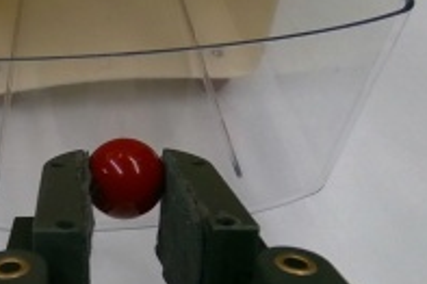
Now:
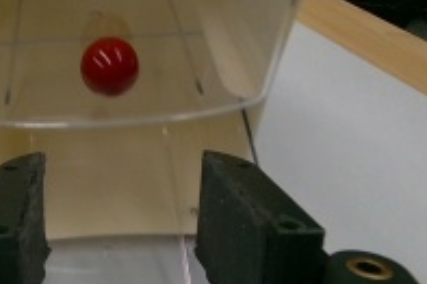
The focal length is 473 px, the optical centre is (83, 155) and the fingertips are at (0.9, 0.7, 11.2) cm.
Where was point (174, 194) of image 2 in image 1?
[191, 34]
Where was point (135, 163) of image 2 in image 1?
[141, 8]
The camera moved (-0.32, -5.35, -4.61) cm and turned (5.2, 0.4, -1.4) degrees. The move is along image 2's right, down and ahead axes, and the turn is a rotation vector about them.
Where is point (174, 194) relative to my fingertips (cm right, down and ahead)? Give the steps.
Match in image 1: (191, 34)
Lens distortion: small
Without the rotation = (191, 34) rotated by (-5.2, -0.4, 1.4) degrees = (188, 82)
Parallax in y = 82 − 194 = -112 px
Pixels from centre = 82 − 155 = -73 px
Depth = (focal length × move down − pixels from centre × move ahead) / parallax = (473 × (-5.35) − (-73) × (-4.61)) / (-112) = (-2530.55 − 336.53) / (-112) = -2867.08 / (-112) = 25.6 cm
Right of the camera = (x − centre x) × depth / focal length = (174 − 83) × 25.6 / 473 = 4.9 cm
Down from the camera = (y − centre y) × depth / focal length = (194 − 155) × 25.6 / 473 = 2.1 cm
From the fingertips = (right, down, depth) − fingertips = (4.9, 2.1, 25.6) − (0.9, 0.7, 11.2) = (4.0, 1.4, 14.4) cm
Is that point where the fingertips would close? no
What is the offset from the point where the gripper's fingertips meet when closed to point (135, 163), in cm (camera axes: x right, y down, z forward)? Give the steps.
Match in image 1: (141, 8)
Lens distortion: small
Without the rotation = (141, 8) rotated by (-5.2, -0.4, 1.4) degrees = (139, 55)
Parallax in y = 55 − 163 = -108 px
Pixels from centre = 55 − 155 = -100 px
Depth = (focal length × move down − pixels from centre × move ahead) / parallax = (473 × (-5.35) − (-100) × (-4.61)) / (-108) = (-2530.55 − 461) / (-108) = -2991.55 / (-108) = 27.7 cm
Right of the camera = (x − centre x) × depth / focal length = (135 − 83) × 27.7 / 473 = 3.0 cm
Down from the camera = (y − centre y) × depth / focal length = (163 − 155) × 27.7 / 473 = 0.5 cm
From the fingertips = (right, down, depth) − fingertips = (3.0, 0.5, 27.7) − (0.9, 0.7, 11.2) = (2.1, -0.2, 16.5) cm
Is that point where the fingertips would close? no
